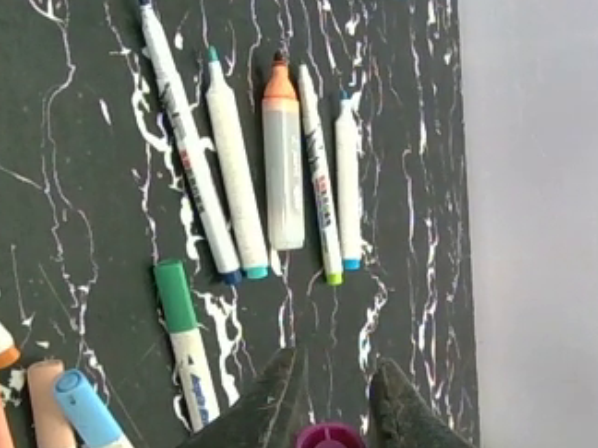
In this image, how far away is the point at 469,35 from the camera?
72.1cm

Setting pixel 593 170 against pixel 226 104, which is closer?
pixel 226 104

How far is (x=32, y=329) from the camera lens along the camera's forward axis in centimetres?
25.6

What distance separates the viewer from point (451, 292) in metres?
0.640

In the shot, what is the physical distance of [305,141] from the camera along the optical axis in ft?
1.386

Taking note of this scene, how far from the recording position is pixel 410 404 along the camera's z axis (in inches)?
4.28

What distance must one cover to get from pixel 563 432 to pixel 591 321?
0.388ft

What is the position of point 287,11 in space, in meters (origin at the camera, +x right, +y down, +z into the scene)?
(-0.006, -0.117, 0.414)

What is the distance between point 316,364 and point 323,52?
18.9 cm

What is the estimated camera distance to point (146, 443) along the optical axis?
11.88 inches

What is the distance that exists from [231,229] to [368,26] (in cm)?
21.6

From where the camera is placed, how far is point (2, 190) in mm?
250

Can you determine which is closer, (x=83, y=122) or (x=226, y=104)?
(x=83, y=122)

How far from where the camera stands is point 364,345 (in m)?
0.485

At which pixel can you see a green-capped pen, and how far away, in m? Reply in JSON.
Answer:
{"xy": [183, 332], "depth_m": 0.313}

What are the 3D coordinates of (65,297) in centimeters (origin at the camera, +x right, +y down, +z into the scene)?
(-8.5, 2.7, 26.9)

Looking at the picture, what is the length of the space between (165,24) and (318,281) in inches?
6.95
